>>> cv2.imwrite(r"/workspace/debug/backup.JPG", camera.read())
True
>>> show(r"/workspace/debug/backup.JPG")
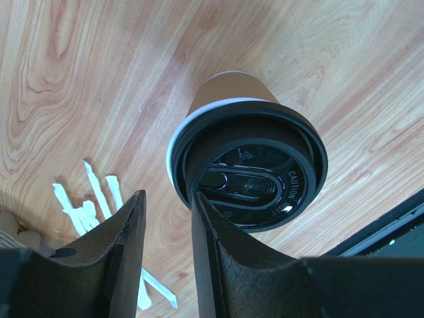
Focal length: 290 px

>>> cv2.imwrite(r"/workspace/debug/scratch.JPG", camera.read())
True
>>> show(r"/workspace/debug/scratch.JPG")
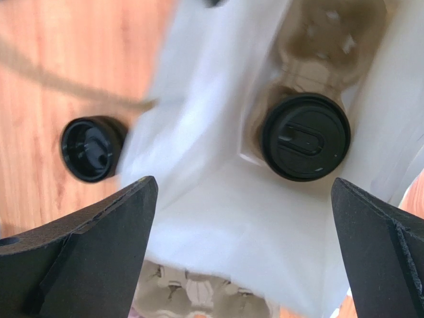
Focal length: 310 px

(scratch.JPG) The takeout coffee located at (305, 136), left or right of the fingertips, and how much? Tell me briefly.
55 mm right, approximately.

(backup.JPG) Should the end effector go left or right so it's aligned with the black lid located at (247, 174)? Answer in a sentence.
I'm going with right.

